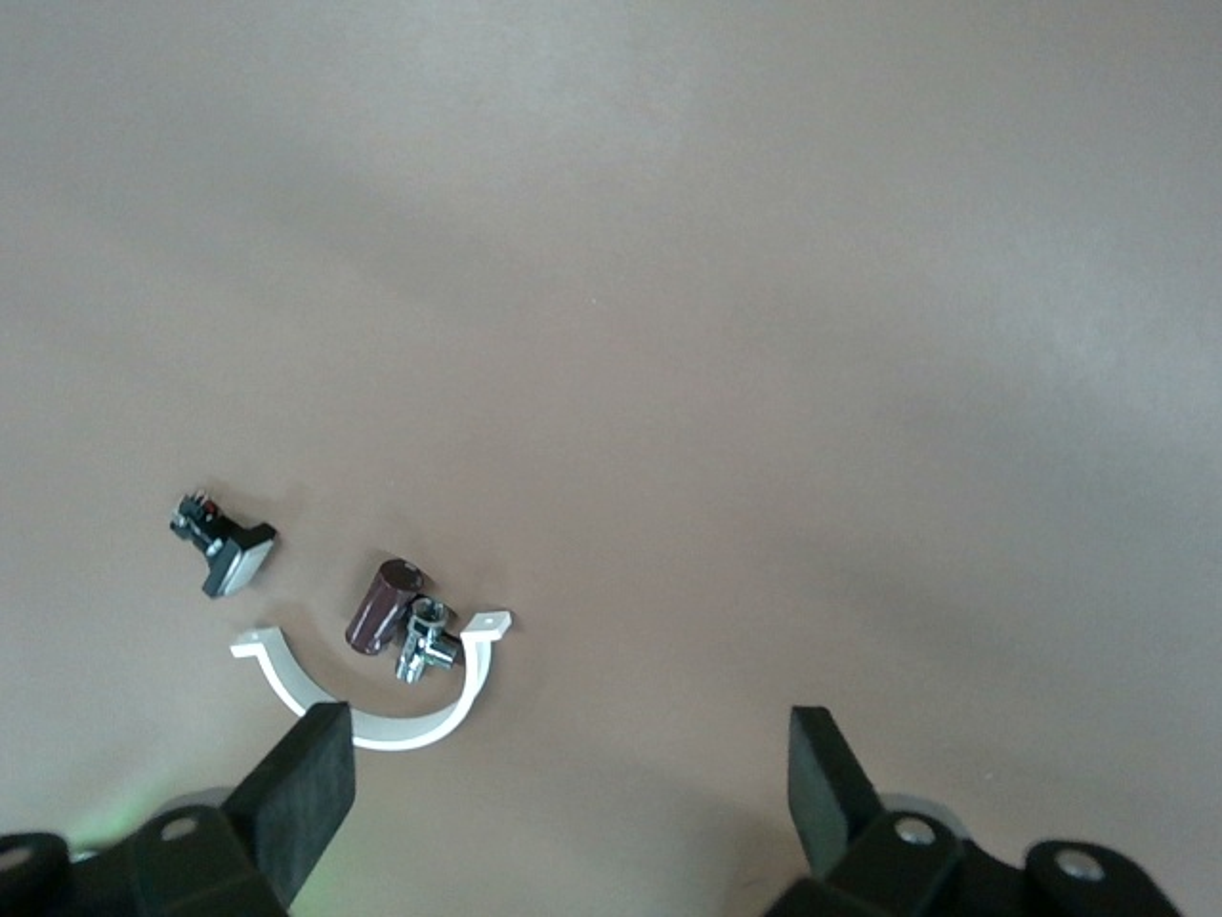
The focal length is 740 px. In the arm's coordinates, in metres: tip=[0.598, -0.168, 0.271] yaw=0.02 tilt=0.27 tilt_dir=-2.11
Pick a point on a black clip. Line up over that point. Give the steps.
Black clip: pixel (226, 545)
Going straight down, the gripper lands at: (668, 425)
Offset right in the image ≈ -0.284 m
Offset up in the image ≈ -0.081 m
Image right, in the arm's axes = (cos(yaw), sin(yaw)) = (cos(0.02), sin(0.02)) = (1.000, 0.020)
Image up, in the arm's axes = (-sin(yaw), cos(yaw)) = (-0.020, 1.000)
Move = offset right · image right + offset up · image up = -0.284 · (1.000, 0.020) + (-0.081) · (-0.020, 1.000) = (-0.282, -0.087) m
Target = tip + move = (0.598, -0.168) + (-0.282, -0.087) = (0.316, -0.255) m
Length of the move = √((-0.282)² + (-0.087)²) = 0.295 m
Already lined up (within 0.02 m)? 0.295 ≥ 0.02, so no
